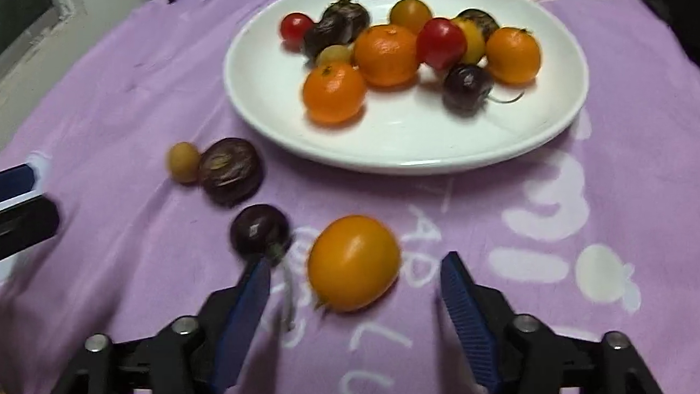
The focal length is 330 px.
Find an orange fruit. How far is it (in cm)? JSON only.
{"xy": [354, 261], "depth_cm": 12.2}
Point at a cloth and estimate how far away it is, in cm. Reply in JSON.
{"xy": [637, 225], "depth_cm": 13.5}
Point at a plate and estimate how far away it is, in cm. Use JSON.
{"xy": [405, 132], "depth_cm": 19.0}
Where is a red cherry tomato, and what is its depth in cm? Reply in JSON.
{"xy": [441, 44], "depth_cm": 17.6}
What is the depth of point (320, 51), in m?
0.219
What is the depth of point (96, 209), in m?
0.182
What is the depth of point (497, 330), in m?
0.075
